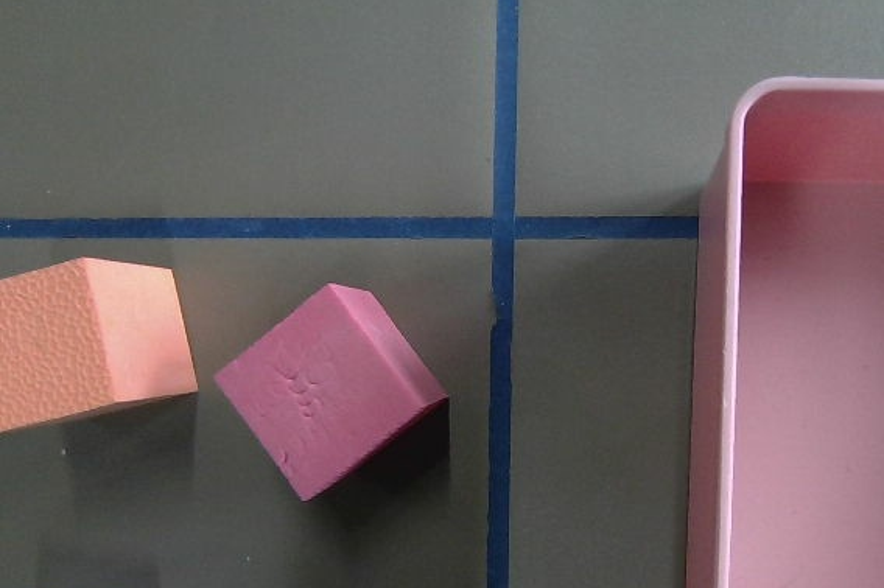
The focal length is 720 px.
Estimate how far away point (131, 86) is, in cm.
34.7
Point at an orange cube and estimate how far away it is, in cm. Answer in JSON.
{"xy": [91, 329], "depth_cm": 28.6}
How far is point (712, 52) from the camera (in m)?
0.319
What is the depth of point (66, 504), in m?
0.352
